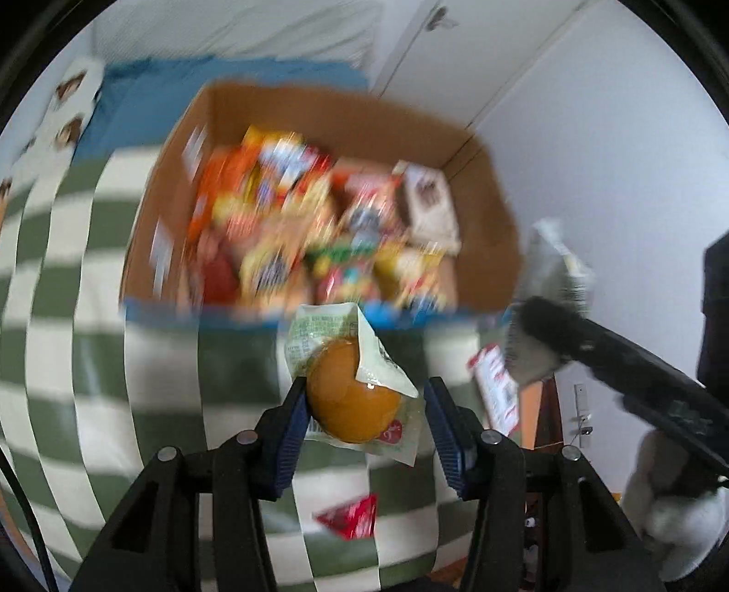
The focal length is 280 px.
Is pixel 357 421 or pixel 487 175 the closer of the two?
pixel 357 421

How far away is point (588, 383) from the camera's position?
109.3 cm

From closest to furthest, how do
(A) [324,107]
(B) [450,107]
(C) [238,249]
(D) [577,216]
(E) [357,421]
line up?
(E) [357,421]
(C) [238,249]
(A) [324,107]
(D) [577,216]
(B) [450,107]

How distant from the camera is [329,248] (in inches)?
11.06

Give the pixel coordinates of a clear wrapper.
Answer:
(351,402)

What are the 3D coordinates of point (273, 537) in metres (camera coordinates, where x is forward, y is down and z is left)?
(0.208, 0.261, 0.101)

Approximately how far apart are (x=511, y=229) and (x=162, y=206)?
33.6 cm

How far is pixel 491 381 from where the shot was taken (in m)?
0.33

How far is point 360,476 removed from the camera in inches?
10.27

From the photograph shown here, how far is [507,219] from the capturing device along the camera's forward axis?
26.4 centimetres

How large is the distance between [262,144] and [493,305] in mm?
313

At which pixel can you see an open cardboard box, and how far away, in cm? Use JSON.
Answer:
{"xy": [346, 121], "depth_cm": 27.8}

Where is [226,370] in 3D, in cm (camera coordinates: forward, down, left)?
(24.1, 7.0, 13.3)

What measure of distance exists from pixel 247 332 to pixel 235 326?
0.045 feet

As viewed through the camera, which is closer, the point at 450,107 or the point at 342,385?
the point at 342,385

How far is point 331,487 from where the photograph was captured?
0.25 m

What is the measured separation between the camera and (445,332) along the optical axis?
1.079ft

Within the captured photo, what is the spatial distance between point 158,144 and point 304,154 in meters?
0.21

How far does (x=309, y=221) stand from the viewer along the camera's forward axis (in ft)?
0.88
